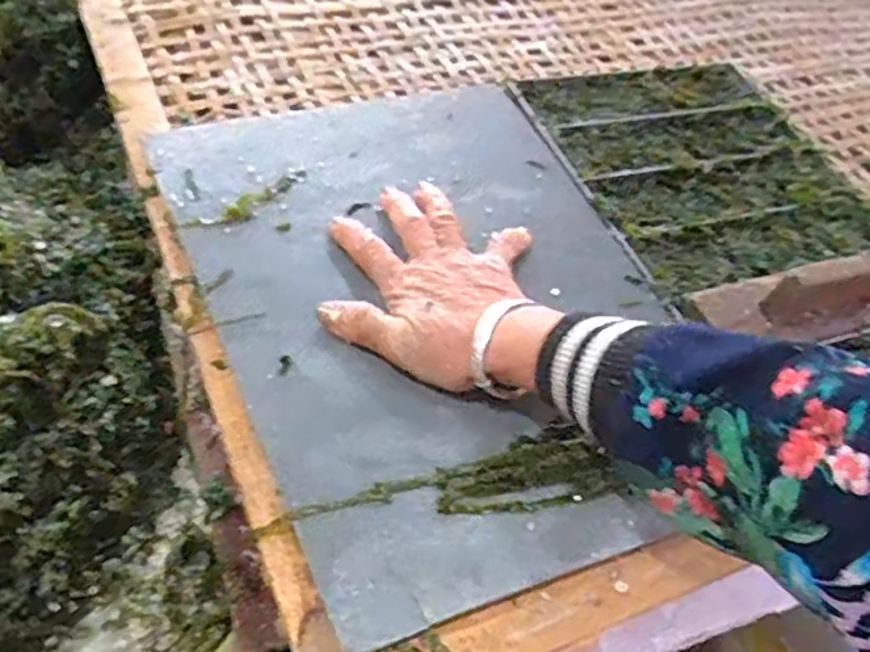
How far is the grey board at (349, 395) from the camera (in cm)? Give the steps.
Edge pixels: (359, 101), (546, 582)
Actual span ≈ 32.6 cm
Apparent span = √((546 − 359)² + (582 − 101)²) = 516 px
Focal length ≈ 750 px
Depth = focal length × actual span / apparent span = 750 × 32.6 / 516 = 47.4 cm
